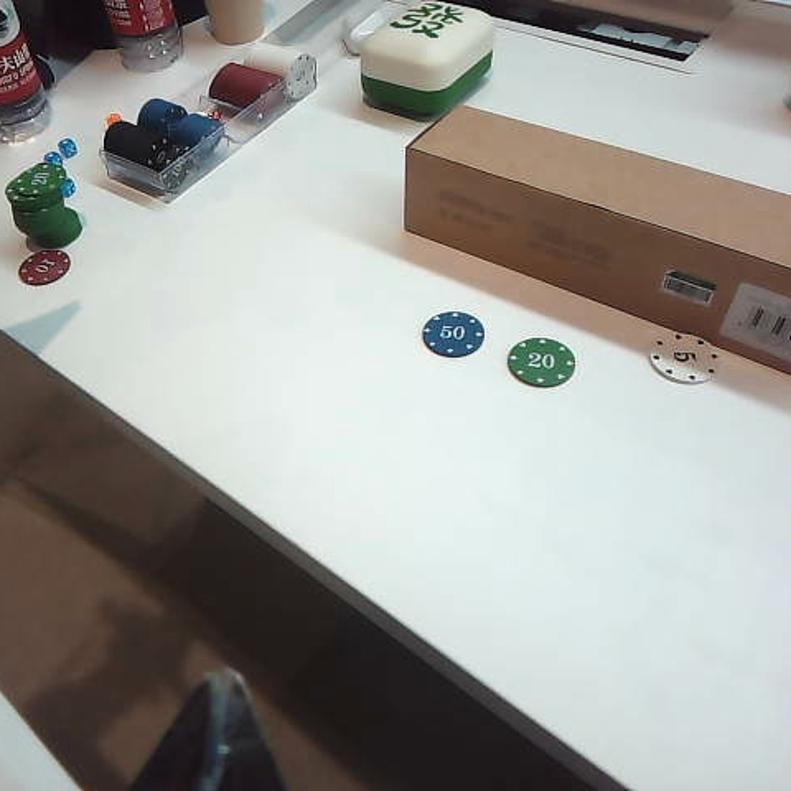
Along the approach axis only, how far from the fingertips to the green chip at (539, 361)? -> 33.7 centimeters
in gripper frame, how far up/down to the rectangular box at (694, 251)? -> down by 6.9 centimeters
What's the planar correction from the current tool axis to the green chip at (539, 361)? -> right by 15.2 centimeters, then down by 13.8 centimeters
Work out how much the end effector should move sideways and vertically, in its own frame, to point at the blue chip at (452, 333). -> right by 10.4 centimeters, then down by 13.5 centimeters
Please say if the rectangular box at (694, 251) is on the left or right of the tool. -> right
